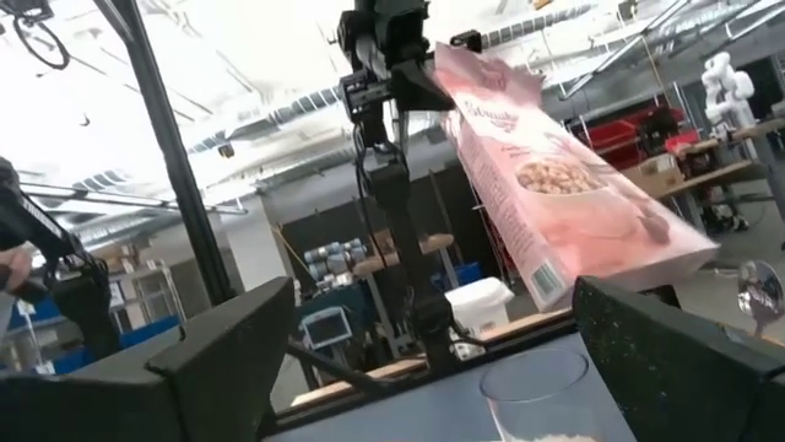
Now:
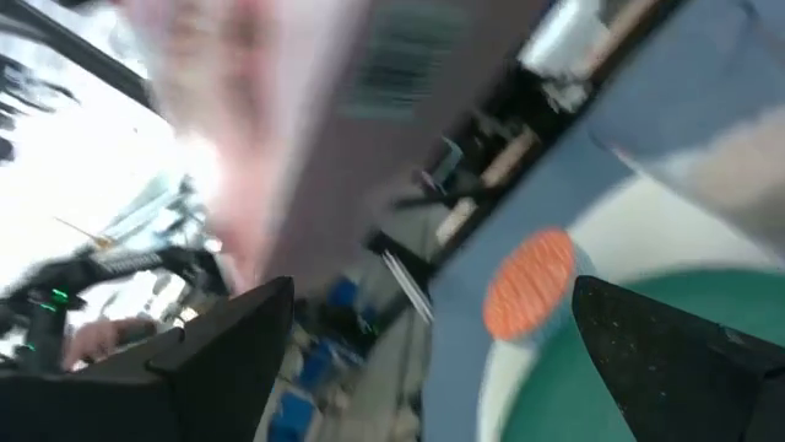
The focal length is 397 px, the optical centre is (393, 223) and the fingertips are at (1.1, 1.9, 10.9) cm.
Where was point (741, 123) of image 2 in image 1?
[563, 435]
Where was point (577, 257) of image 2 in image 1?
out of view
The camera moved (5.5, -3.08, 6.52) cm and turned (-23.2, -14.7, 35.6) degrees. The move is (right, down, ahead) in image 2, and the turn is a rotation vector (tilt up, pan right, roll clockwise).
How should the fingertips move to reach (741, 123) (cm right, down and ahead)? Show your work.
Same point in image 1: (563, 435)
Lens distortion: small, but there's too little parallax to triangulate reliably
Depth by eye: about 17.8 cm
Right of the camera: about 15.8 cm
Down from the camera: about -4.6 cm
From the fingertips = (right, down, depth) - fingertips = (15.8, -4.6, 17.8) - (1.1, 1.9, 10.9) = (14.7, -6.5, 6.9) cm
Between the fingers? no
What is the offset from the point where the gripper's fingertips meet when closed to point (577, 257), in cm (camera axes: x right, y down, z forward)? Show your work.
Same point in image 1: out of view, so can't triangulate
Depth by eye: about 33.5 cm
Right of the camera = (x - centre x) * depth / focal length = (577 - 393) * 33.5 / 397 = 15.5 cm
Down from the camera = (y - centre y) * depth / focal length = (257 - 223) * 33.5 / 397 = 2.9 cm
From the fingertips = (right, down, depth) - fingertips = (15.5, 2.9, 33.5) - (1.1, 1.9, 10.9) = (14.4, 1.0, 22.6) cm
Between the fingers? no
